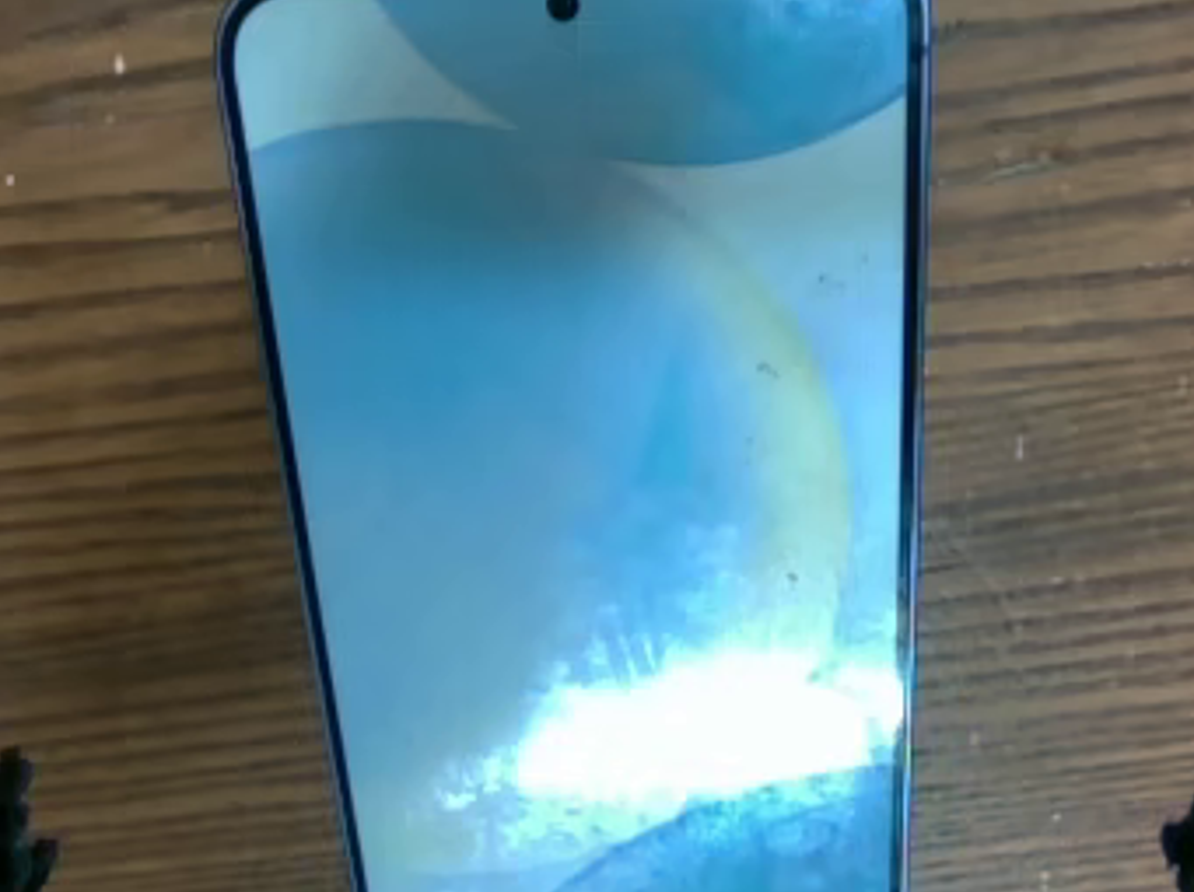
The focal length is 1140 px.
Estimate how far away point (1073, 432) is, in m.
0.142
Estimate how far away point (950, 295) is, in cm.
13.6
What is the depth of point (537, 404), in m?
0.133
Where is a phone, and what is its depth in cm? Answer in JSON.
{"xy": [579, 145], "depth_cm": 12.3}
